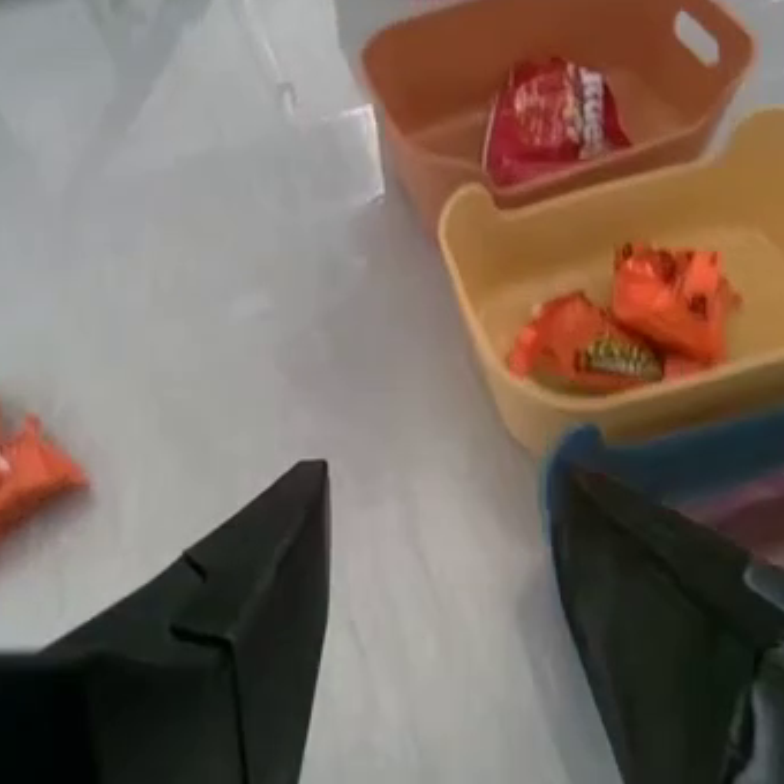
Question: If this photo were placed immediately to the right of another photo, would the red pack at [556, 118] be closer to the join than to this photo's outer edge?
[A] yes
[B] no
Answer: B

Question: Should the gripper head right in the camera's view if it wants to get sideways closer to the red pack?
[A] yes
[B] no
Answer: A

